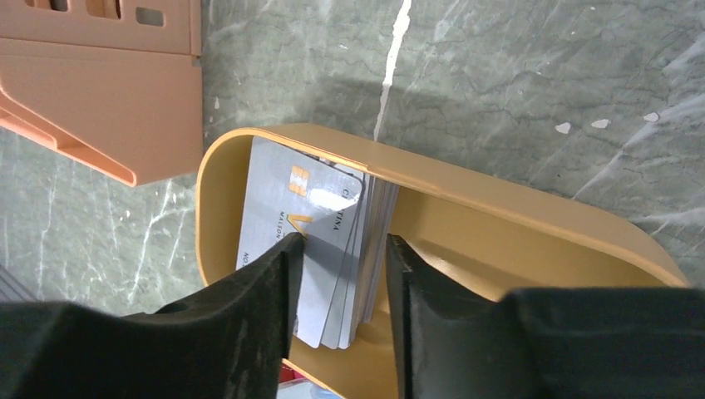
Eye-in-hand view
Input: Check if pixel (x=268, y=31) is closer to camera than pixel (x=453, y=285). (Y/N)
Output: N
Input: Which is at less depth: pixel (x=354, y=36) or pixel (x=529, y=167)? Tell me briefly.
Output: Pixel (x=529, y=167) is closer to the camera.
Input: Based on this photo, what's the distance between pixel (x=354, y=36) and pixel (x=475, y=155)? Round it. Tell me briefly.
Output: Roughly 0.07 m in a straight line.
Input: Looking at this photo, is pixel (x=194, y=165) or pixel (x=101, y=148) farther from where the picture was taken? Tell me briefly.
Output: Pixel (x=194, y=165) is deeper.
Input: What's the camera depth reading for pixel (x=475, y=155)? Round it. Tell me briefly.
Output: I'd estimate 0.14 m.
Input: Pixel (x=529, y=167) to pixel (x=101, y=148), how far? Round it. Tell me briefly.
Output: I get 0.19 m.
